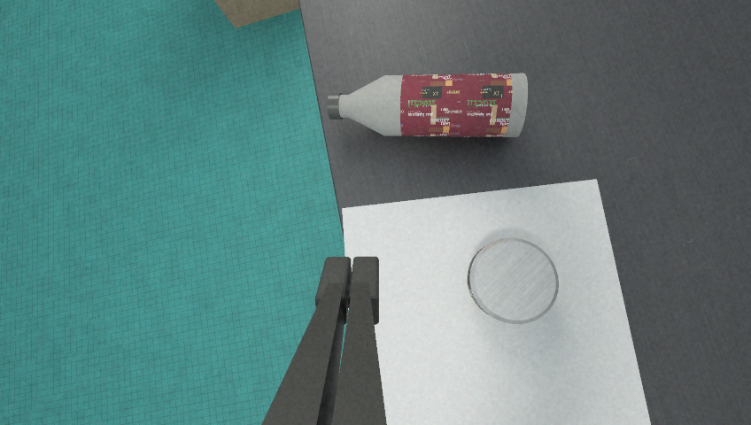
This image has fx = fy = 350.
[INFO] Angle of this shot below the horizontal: 76 degrees
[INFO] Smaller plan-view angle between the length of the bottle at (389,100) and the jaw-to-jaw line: 5 degrees
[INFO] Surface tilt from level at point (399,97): 12 degrees
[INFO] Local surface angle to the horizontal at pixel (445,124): 63 degrees
